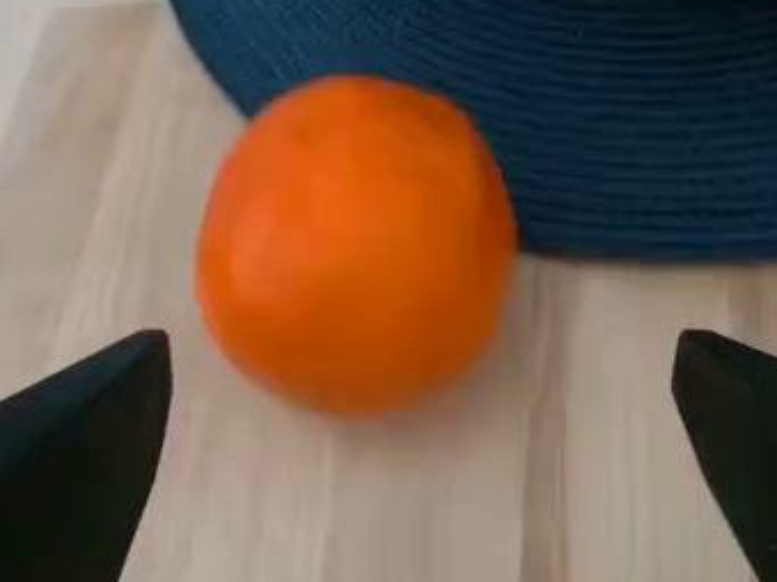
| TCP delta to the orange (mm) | left by 9, then up by 4, then forward by 47 |
